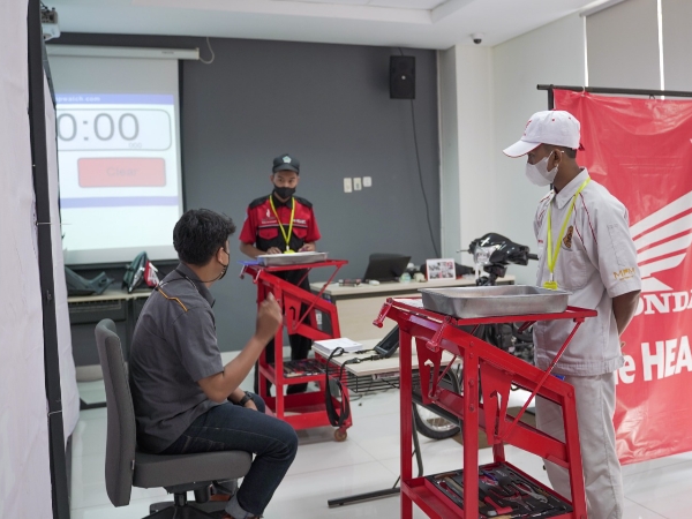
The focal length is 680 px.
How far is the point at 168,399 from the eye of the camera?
233 centimetres

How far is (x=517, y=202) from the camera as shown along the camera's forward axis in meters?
6.50

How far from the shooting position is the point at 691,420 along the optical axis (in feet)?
10.6

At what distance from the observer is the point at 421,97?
706 centimetres

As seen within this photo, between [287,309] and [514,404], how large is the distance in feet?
5.53

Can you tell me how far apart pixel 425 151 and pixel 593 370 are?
505cm

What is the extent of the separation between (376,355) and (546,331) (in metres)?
0.82

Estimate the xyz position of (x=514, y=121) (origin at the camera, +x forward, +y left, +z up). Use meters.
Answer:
(6.46, -1.63, 1.33)

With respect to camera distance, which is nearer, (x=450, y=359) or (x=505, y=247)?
(x=450, y=359)

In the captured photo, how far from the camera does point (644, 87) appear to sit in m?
5.06

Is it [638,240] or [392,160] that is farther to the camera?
[392,160]

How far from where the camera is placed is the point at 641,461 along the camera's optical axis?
3333 mm

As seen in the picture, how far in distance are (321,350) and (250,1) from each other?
3.52 m

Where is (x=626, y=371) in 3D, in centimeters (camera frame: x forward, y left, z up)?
(310, -131, -53)

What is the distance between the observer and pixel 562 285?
238cm

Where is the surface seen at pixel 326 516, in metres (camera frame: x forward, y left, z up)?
(3.05, 0.08, -1.16)

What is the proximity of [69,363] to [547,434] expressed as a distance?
2.69 meters

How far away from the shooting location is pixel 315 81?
6.69 m

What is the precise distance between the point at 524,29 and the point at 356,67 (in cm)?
167

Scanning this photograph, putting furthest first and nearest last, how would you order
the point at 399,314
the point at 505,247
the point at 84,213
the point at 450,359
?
the point at 84,213 → the point at 505,247 → the point at 450,359 → the point at 399,314

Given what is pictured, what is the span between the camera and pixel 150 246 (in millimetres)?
6242

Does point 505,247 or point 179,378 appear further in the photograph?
point 505,247

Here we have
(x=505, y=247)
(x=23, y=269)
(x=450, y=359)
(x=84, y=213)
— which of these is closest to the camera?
(x=23, y=269)
